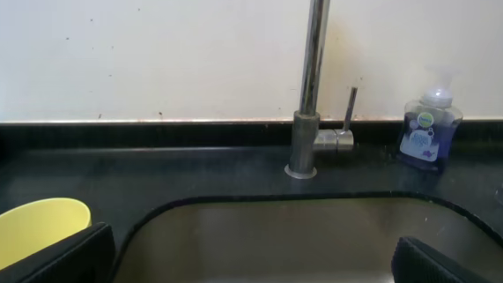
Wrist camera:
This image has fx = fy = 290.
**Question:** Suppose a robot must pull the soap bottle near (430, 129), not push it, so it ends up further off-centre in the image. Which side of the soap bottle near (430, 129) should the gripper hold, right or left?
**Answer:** right

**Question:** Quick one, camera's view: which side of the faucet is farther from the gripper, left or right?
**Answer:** right

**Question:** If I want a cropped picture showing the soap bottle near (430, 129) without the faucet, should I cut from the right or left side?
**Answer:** left

